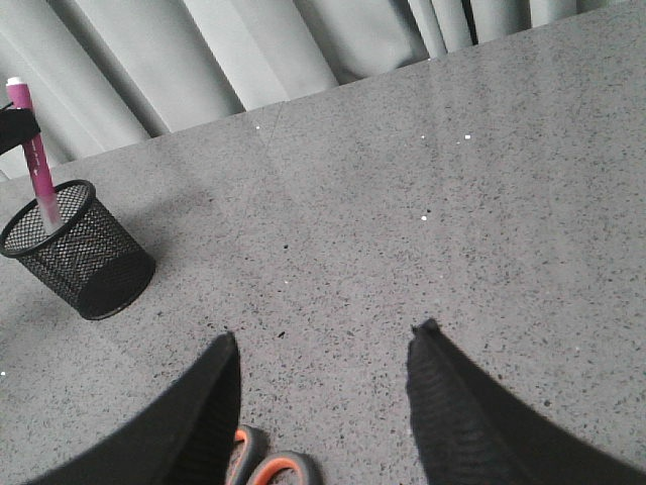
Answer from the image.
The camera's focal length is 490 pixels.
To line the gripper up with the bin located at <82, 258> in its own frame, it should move 19.8 cm left and 9.3 cm down.
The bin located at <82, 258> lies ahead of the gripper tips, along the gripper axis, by 28.1 cm.
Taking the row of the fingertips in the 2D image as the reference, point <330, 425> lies below it.
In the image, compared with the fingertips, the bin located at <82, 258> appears higher.
